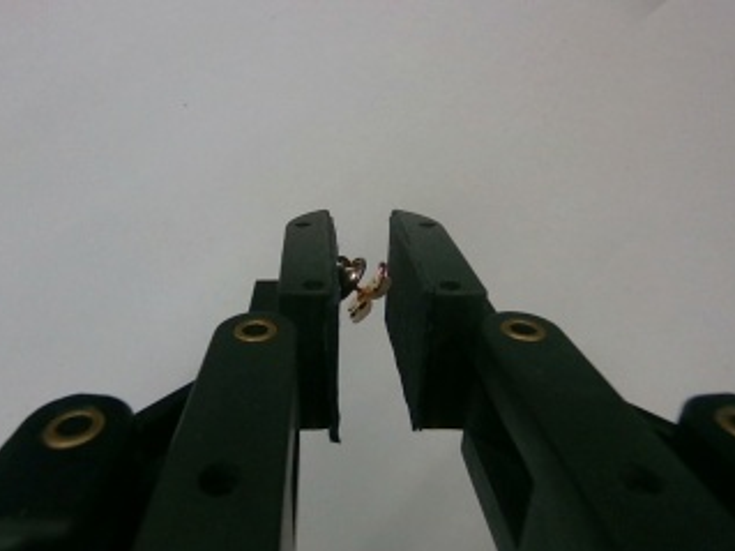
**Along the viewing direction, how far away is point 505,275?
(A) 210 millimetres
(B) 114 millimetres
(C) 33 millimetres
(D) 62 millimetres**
A

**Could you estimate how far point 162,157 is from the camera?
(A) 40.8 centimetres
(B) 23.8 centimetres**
B

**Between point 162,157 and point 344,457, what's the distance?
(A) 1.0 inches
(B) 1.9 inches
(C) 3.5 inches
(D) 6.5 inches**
D

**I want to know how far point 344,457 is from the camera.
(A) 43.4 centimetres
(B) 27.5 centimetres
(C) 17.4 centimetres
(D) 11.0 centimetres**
C

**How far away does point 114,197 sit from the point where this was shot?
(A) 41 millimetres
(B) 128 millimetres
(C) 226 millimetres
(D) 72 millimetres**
C

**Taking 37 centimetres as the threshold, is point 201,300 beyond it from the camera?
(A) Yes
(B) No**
B

